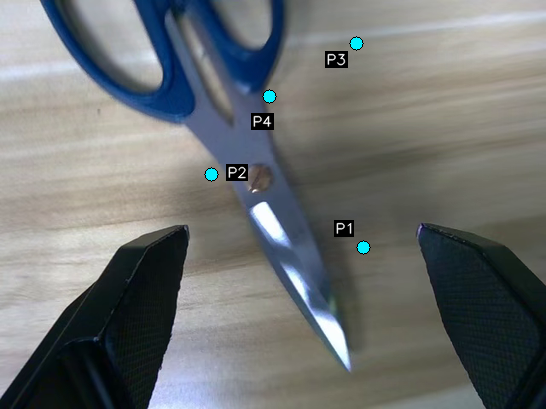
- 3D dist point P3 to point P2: 7.8 cm
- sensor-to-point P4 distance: 12.8 cm
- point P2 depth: 12.5 cm
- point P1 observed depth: 12.5 cm
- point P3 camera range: 13.2 cm
